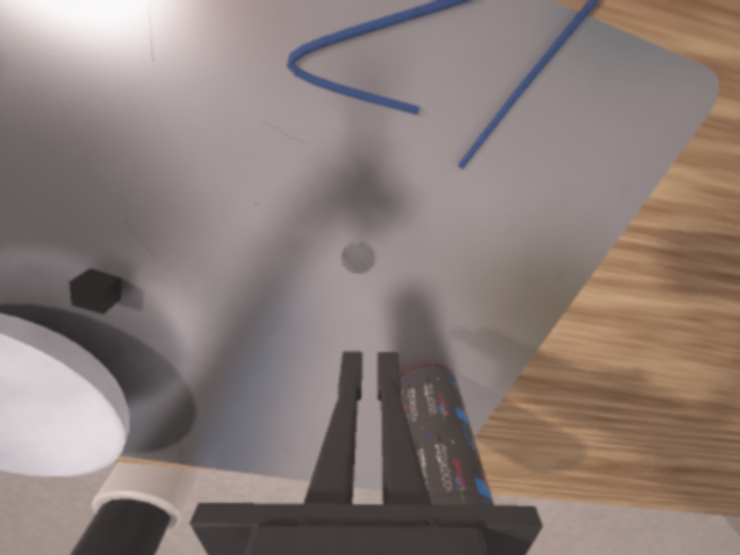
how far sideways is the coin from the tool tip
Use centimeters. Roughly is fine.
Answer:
left 1
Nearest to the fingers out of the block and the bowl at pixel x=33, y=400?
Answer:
block
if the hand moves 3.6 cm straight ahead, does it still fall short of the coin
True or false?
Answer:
True.
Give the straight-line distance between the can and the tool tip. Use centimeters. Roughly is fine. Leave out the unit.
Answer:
9
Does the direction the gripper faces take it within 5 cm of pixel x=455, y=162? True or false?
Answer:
False.
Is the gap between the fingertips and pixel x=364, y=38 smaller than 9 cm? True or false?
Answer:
False.
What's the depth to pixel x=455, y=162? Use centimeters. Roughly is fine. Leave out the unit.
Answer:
19
